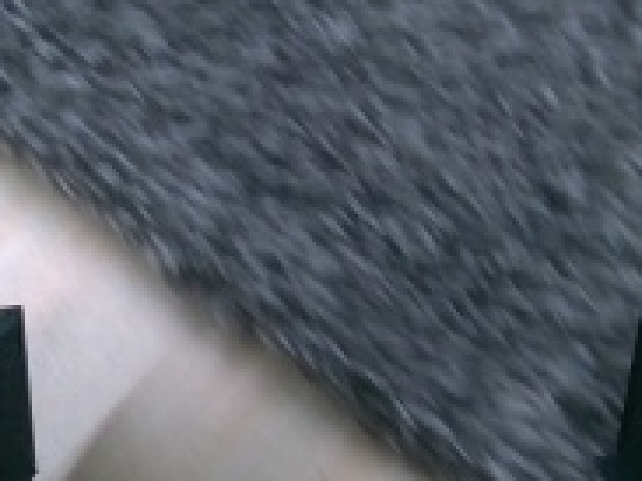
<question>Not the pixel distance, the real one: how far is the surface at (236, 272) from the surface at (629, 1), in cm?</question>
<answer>About 7.0 cm, straight-line.</answer>
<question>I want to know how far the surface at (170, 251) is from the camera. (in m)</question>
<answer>Roughly 0.116 m.</answer>
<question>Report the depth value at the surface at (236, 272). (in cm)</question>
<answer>The depth is 11.4 cm.</answer>
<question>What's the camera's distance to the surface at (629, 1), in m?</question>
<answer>I'd estimate 0.119 m.</answer>
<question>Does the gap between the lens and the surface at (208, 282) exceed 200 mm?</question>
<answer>No</answer>
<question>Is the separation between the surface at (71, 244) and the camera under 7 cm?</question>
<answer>No</answer>
